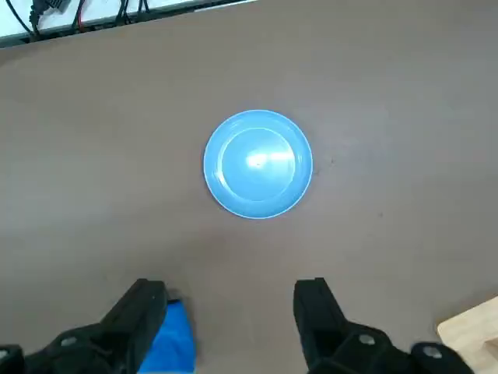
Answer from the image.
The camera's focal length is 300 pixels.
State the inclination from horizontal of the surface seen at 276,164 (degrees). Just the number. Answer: 1
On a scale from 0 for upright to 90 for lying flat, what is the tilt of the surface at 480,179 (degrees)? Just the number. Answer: 90
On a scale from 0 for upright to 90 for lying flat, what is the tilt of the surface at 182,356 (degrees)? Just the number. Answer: 67
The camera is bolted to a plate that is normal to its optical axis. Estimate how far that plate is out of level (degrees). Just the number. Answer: 3
